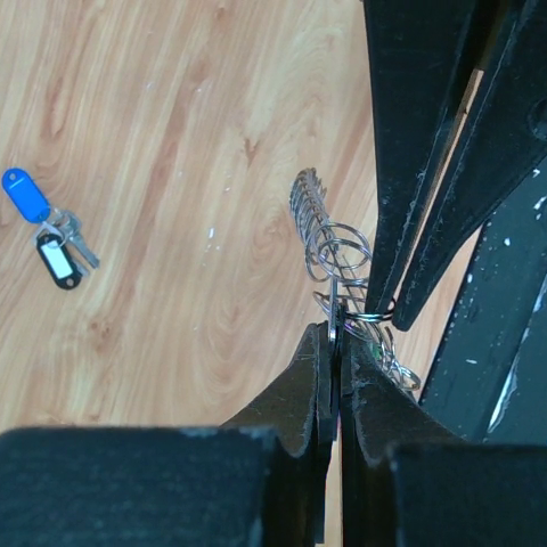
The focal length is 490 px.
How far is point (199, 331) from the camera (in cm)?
41.3
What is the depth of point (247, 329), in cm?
41.5
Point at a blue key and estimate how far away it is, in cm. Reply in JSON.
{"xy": [21, 187], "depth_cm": 39.3}
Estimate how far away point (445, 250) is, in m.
0.120
